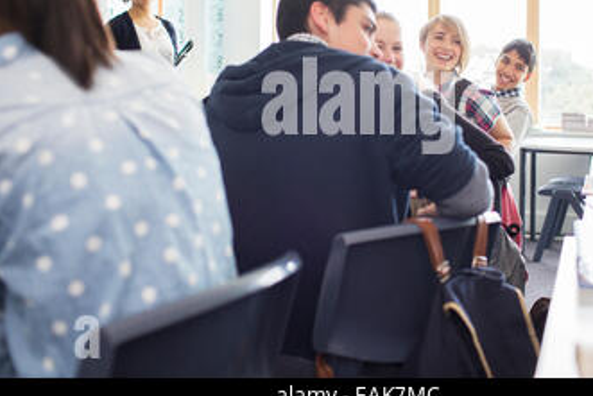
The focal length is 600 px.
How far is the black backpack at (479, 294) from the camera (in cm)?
94.2
